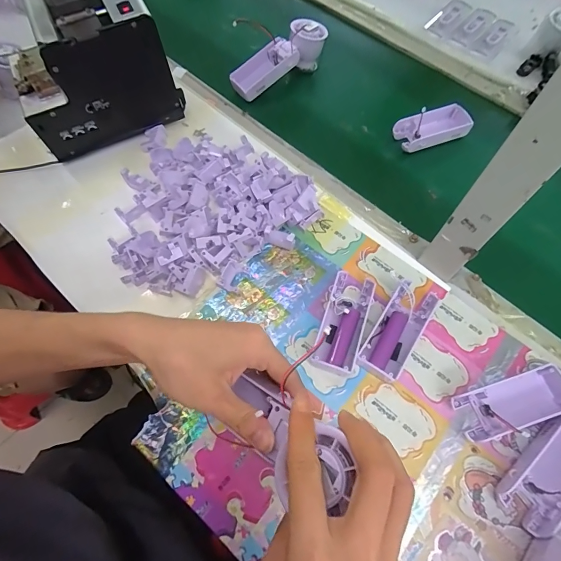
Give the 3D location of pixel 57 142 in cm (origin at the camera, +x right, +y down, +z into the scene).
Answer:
(-28.8, -17.8, 46.1)

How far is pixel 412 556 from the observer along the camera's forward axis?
1.025 feet

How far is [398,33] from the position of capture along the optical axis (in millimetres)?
625

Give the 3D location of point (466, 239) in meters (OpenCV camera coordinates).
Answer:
(0.179, -0.040, 0.345)

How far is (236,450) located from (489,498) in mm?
238

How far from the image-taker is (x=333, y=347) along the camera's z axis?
376 millimetres

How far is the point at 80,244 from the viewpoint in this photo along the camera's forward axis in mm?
461

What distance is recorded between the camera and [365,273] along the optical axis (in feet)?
1.369

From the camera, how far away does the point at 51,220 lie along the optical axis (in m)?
0.463

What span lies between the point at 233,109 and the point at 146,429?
0.453 metres

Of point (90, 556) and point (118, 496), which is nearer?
point (90, 556)

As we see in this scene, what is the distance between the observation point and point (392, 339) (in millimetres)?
373

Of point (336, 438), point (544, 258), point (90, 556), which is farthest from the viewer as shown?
point (544, 258)

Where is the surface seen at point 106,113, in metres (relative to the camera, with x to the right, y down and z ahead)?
(-0.223, -0.213, 0.456)

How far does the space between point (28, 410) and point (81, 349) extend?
93.0cm

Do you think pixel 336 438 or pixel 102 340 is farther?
pixel 102 340

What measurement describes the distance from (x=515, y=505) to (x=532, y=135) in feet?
1.046

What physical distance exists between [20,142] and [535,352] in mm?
704

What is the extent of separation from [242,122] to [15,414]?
975mm

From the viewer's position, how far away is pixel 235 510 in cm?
33.1

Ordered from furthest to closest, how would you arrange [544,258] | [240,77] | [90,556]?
[240,77], [544,258], [90,556]

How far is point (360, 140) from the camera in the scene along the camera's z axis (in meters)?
0.543
